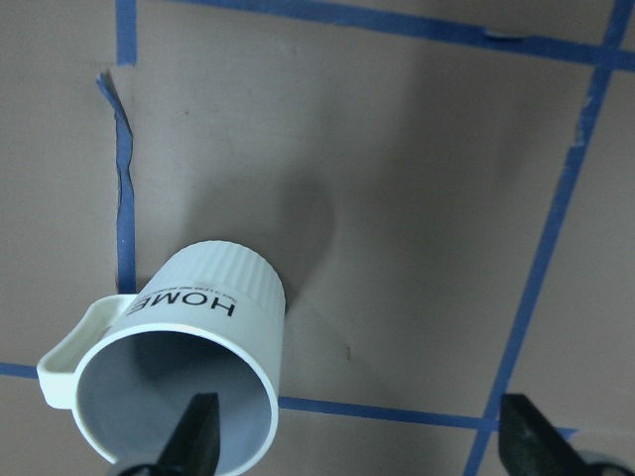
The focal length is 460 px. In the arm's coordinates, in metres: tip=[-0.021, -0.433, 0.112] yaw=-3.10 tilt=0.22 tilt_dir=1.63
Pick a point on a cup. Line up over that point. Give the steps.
Cup: at (201, 329)
Where the gripper would land: (340, 271)
Gap right in the picture ≈ -0.057 m
Gap up in the picture ≈ 0.018 m (measured in the arm's xy plane; from this camera angle, the point appears below the landing spot)
Picture right, in the arm's axes = (cos(yaw), sin(yaw)) = (cos(-3.10), sin(-3.10)) = (-0.999, -0.042)
Picture up, in the arm's axes = (-sin(yaw), cos(yaw)) = (0.042, -0.999)
Move = gap right × picture right + gap up × picture up = -0.057 × (-0.999, -0.042) + 0.018 × (0.042, -0.999) = (0.058, -0.016) m
New position = tip + move = (-0.021, -0.433) + (0.058, -0.016) = (0.037, -0.449) m
Length of the move = √(0.058² + (-0.016)²) = 0.060 m
Lined up before the move (within 0.02 m)? 0.060 ≥ 0.02, so no
